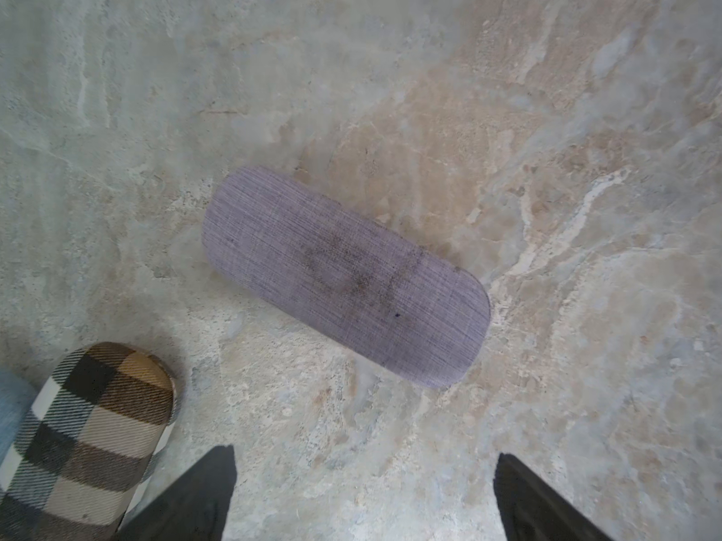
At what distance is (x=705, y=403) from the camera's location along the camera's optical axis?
0.528 feet

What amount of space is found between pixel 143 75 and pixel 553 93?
25.9 centimetres

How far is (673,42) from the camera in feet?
0.613

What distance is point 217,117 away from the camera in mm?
197

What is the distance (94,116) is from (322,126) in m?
0.146

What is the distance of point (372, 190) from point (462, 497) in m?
0.173

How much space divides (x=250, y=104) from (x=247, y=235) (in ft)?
0.302

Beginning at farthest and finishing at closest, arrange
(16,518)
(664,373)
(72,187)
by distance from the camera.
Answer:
(72,187) → (664,373) → (16,518)

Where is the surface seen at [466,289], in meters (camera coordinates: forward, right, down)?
(0.146, 0.052, 0.009)

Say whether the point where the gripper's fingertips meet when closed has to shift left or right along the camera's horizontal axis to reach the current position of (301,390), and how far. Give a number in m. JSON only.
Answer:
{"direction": "left", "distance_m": 0.037}

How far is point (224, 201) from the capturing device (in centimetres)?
16.1

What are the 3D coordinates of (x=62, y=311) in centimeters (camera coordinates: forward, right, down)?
(18.7, -18.1, 2.4)

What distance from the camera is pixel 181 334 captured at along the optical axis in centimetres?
18.1

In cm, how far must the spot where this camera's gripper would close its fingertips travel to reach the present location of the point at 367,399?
8.0

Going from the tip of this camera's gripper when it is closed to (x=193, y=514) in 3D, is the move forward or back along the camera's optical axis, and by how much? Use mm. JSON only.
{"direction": "back", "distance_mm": 21}

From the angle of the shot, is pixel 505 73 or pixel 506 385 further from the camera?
pixel 505 73

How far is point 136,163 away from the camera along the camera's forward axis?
0.642 feet

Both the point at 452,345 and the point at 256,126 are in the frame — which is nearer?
the point at 452,345

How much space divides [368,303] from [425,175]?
0.088m

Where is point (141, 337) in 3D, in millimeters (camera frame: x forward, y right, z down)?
(182, -131, 38)

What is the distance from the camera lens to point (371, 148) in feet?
0.620

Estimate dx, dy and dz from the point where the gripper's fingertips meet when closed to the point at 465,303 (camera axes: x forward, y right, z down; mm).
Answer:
(52, 48, -39)

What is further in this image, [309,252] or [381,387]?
[381,387]

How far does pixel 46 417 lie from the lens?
0.142 metres

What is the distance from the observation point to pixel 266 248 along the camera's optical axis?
15.3cm

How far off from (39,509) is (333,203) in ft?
0.629

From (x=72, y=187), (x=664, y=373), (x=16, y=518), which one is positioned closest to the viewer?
(x=16, y=518)
